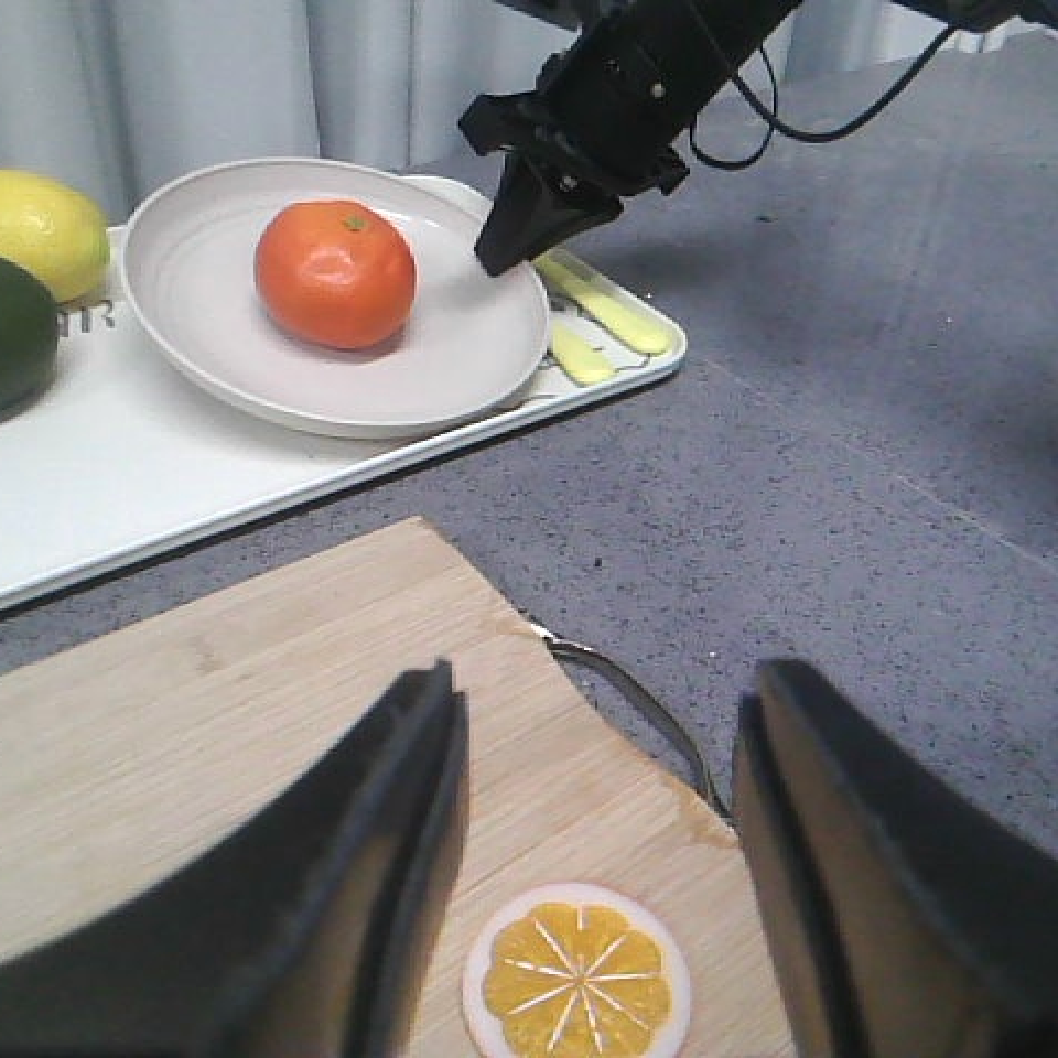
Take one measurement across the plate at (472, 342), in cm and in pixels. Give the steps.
Real span ≈ 19.3 cm
Edge pixels: (124, 246), (543, 351)
Span in pixels = √((543 - 124)² + (351 - 246)²) = 432 px
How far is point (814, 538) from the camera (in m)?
0.458
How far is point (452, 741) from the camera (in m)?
0.112
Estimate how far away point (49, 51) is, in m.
0.579
